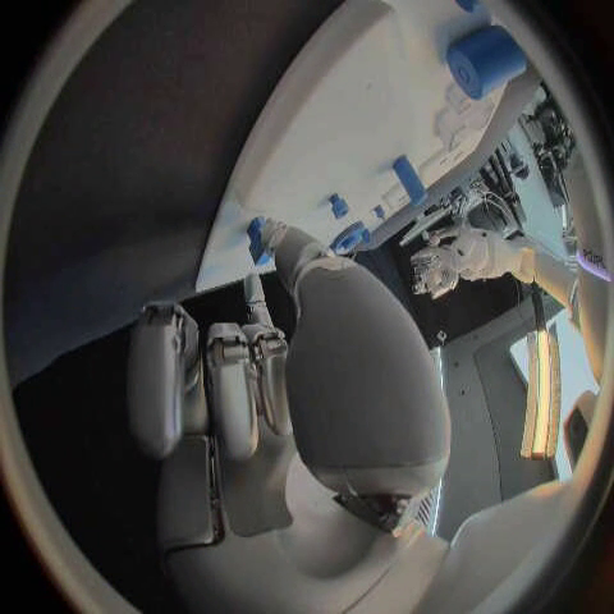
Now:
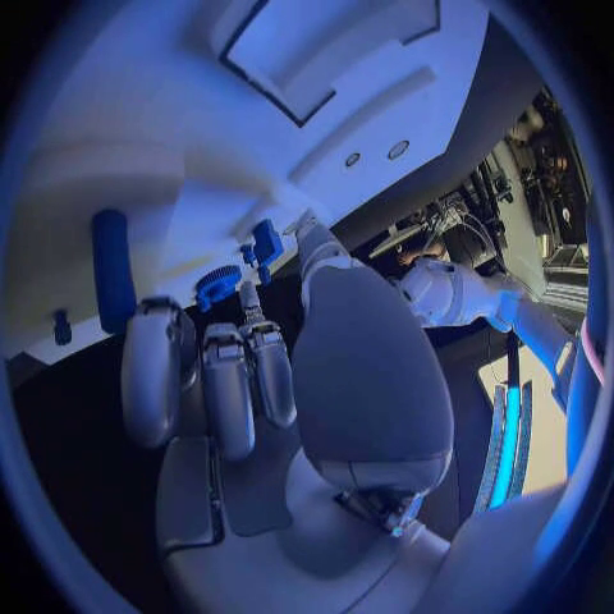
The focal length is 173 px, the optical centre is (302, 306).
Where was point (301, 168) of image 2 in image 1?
[426, 163]
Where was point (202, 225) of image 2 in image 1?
[389, 182]
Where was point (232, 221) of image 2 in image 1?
[392, 185]
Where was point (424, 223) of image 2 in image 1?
[448, 206]
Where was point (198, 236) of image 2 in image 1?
[382, 188]
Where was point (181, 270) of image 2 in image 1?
[353, 212]
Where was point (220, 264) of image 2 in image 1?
[360, 217]
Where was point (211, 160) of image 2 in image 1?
[419, 153]
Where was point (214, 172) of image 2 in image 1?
[415, 158]
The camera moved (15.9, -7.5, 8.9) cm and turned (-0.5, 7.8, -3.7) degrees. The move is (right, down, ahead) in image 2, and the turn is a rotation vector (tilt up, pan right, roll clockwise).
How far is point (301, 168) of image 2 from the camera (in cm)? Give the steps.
Match in image 1: (426, 163)
Lens distortion: too large to triangulate
Estimated depth: about 10.3 cm
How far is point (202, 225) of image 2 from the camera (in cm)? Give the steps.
Match in image 1: (389, 182)
Lens distortion: too large to triangulate
Estimated depth: about 10.1 cm
